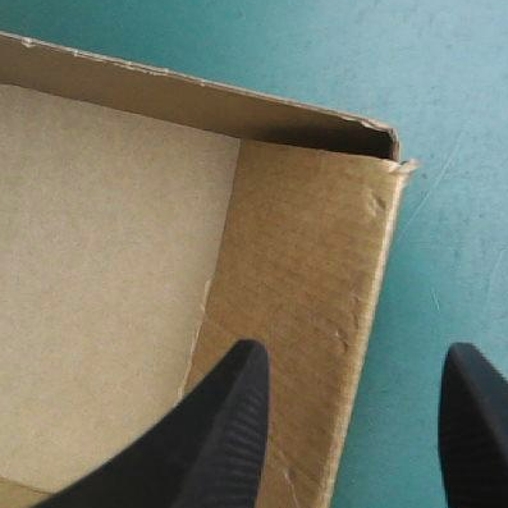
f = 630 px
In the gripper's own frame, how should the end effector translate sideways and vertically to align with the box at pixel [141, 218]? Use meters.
left: 0.095 m / down: 0.027 m
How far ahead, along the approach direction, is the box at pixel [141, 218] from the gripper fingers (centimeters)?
about 16.6 cm
